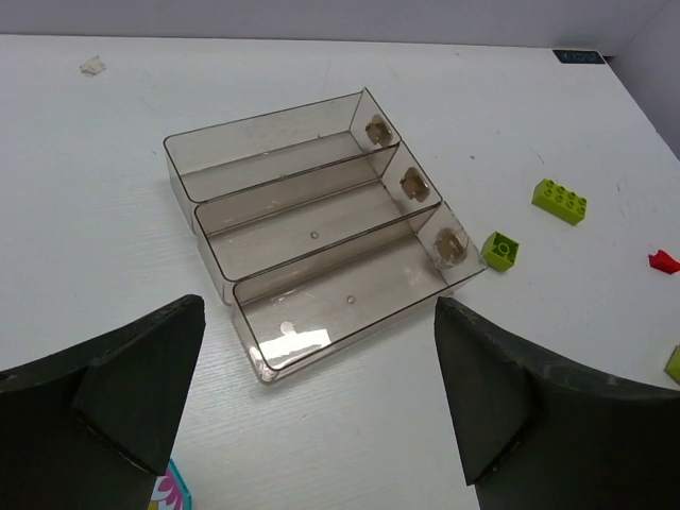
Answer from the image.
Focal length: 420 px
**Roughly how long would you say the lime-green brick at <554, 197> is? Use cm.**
6.9 cm

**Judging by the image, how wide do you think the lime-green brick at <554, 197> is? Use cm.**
3.6 cm

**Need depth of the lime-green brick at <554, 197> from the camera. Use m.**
0.526 m

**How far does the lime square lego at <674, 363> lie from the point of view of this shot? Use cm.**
46.7 cm

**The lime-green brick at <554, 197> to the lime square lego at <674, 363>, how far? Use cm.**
23.1 cm

